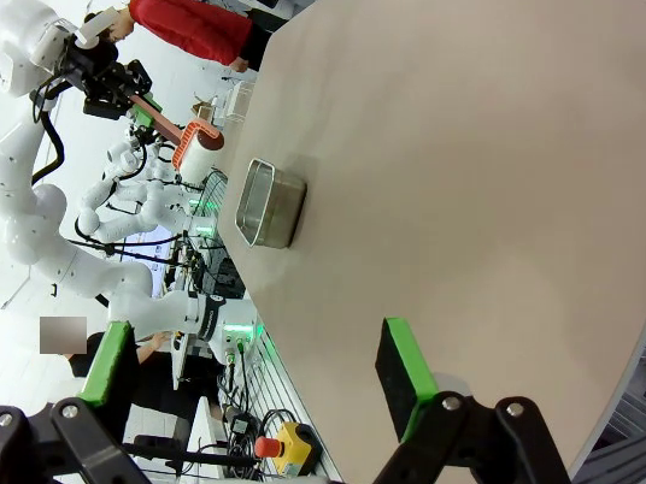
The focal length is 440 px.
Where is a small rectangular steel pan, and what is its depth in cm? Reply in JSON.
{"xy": [272, 205], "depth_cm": 61.6}
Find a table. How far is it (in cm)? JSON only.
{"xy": [458, 135], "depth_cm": 33.6}
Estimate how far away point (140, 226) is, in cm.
219.5
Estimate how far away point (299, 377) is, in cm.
51.1
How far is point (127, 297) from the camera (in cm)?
103.7
